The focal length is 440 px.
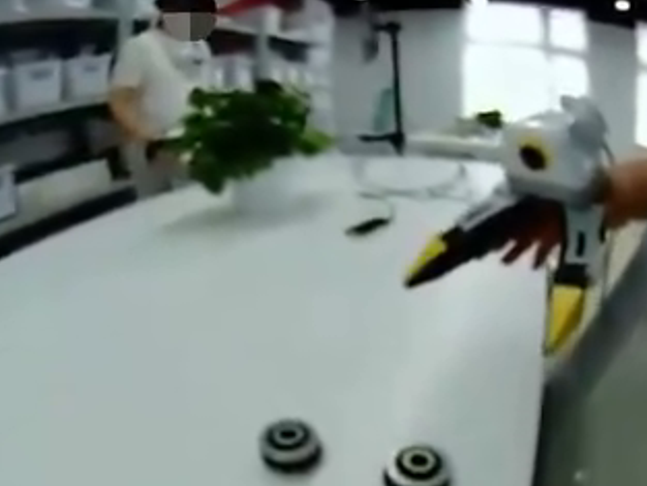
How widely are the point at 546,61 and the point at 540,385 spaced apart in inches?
189.80

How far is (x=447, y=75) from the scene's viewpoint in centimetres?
451.4

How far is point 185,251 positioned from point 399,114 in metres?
1.773

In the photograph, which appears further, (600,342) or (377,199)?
(377,199)

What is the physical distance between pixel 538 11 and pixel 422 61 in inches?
58.75

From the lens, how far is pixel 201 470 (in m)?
0.268

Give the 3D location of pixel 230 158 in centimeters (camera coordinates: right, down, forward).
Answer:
(-19.4, -18.6, 91.5)

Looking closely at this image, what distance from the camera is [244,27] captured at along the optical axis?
338.4 centimetres

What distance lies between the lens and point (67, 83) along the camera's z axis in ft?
6.641

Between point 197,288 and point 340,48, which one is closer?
point 197,288

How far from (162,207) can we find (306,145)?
52.7 centimetres

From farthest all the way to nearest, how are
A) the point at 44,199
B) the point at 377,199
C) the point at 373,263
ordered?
the point at 44,199 > the point at 377,199 > the point at 373,263

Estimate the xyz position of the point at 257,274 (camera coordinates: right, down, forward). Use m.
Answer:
(-0.096, 0.044, 0.636)

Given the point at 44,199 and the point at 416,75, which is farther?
the point at 416,75

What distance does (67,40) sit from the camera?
7.551ft

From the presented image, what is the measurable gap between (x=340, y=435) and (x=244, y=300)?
0.277 m

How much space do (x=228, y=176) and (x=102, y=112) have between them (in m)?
2.252

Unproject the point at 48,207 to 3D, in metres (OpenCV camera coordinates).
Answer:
(-1.569, -0.293, 2.197)

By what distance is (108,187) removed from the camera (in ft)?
8.321

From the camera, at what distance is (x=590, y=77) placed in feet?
12.723

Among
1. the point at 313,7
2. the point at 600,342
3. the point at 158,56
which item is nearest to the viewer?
the point at 600,342

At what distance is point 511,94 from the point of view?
4256 millimetres

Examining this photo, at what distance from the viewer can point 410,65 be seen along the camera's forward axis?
183.44 inches
